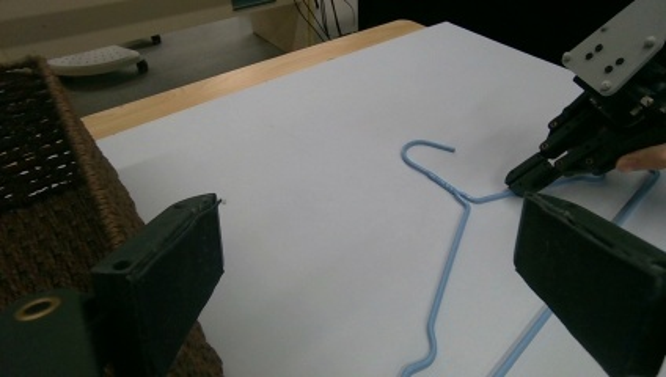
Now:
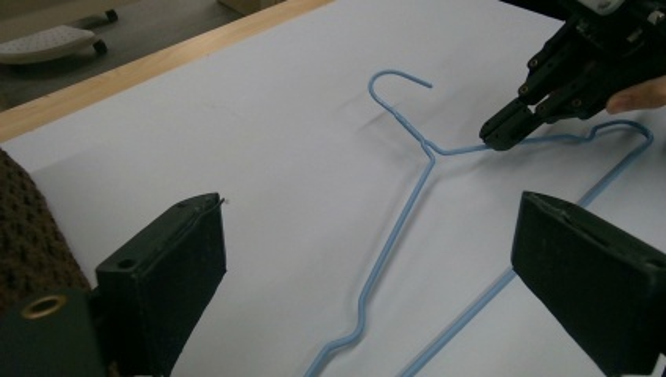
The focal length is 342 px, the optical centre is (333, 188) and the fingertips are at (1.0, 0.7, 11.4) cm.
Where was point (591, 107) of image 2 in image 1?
[602, 166]
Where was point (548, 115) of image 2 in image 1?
[566, 169]
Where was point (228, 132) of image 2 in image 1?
[287, 151]
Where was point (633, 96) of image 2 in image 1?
[639, 159]
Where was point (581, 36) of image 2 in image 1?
[594, 107]
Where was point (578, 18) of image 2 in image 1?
[590, 93]
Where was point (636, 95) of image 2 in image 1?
[641, 158]
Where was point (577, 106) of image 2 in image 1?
[589, 163]
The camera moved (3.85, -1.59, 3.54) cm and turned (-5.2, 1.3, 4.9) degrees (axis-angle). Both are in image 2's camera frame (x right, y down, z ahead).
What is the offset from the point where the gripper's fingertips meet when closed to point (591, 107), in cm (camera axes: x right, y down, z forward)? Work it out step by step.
In image 1: (602, 166)
Lens distortion: too large to triangulate
Depth ≈ 23.9 cm
Right of the camera ≈ 18.2 cm
Down from the camera ≈ -5.7 cm
Offset = (right, down, depth) - fingertips = (18.2, -5.7, 23.9) - (1.0, 0.7, 11.4) = (17.2, -6.4, 12.5) cm
Between the fingers? no
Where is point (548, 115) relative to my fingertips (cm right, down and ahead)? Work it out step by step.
In image 1: (566, 169)
Lens distortion: too large to triangulate
Depth ≈ 25.4 cm
Right of the camera ≈ 16.2 cm
Down from the camera ≈ -5.5 cm
Offset = (right, down, depth) - fingertips = (16.2, -5.5, 25.4) - (1.0, 0.7, 11.4) = (15.2, -6.2, 14.0) cm
Between the fingers? no
